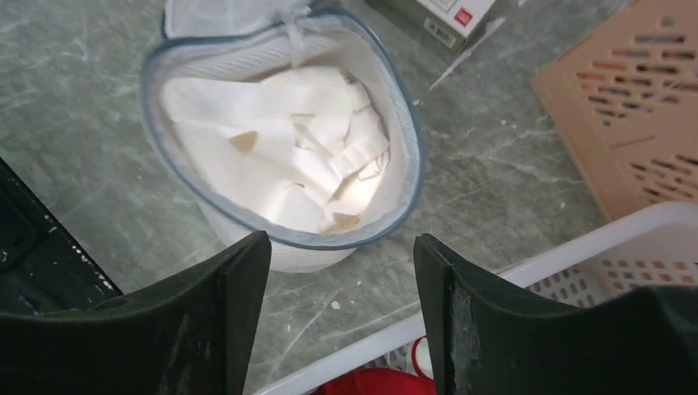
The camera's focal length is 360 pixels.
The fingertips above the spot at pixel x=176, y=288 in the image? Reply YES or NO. YES.
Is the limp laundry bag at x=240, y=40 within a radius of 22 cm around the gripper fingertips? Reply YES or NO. YES.
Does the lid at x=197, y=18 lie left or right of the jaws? left
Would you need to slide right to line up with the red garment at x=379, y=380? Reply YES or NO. YES.
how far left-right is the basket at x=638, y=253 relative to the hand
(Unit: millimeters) 219 to the right
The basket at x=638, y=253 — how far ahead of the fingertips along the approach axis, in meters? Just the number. 0.058
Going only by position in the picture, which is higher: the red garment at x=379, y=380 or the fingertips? The fingertips.
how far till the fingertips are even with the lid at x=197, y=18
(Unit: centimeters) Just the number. 20.7
